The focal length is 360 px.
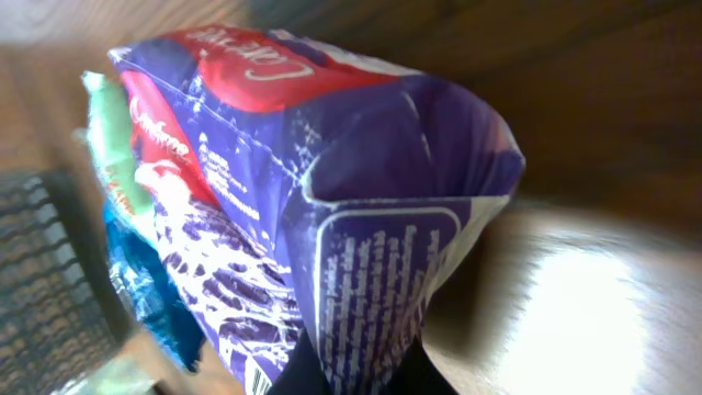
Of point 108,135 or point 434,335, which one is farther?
point 108,135

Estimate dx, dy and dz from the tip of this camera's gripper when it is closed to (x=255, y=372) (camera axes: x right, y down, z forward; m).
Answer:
(-0.034, 0.030, 0.034)

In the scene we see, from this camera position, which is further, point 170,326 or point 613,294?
point 170,326

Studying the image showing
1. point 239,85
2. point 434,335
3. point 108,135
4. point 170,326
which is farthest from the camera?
point 170,326

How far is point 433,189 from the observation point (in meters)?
0.065

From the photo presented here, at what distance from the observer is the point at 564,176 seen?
90mm

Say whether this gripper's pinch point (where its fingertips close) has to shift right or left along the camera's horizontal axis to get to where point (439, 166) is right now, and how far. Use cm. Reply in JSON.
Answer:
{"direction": "right", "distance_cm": 1.7}

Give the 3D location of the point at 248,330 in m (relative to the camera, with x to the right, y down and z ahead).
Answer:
(-0.036, 0.049, 0.128)

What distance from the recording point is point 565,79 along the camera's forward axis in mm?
84

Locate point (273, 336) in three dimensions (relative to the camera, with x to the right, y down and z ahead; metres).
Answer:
(-0.025, 0.048, 0.122)

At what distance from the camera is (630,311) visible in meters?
0.090

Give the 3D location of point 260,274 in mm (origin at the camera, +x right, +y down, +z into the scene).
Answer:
(-29, 26, 119)

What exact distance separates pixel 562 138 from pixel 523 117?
1.1 cm

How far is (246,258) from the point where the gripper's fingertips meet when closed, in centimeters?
4.4

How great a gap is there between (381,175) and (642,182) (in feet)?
0.209

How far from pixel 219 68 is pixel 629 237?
0.365 feet

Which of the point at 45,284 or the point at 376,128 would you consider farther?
the point at 45,284

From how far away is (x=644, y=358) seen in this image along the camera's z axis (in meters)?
0.092

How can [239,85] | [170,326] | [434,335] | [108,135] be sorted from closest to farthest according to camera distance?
[239,85] → [434,335] → [108,135] → [170,326]

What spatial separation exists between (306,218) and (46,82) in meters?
0.548

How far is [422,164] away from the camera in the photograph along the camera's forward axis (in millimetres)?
64

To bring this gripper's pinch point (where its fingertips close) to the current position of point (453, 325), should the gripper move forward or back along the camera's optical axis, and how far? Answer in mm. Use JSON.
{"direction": "forward", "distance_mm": 36}

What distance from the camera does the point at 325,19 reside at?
12.5cm

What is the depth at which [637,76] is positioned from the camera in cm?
7.5

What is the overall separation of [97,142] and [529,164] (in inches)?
10.03

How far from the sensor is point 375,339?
6.3 cm

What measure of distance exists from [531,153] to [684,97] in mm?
31
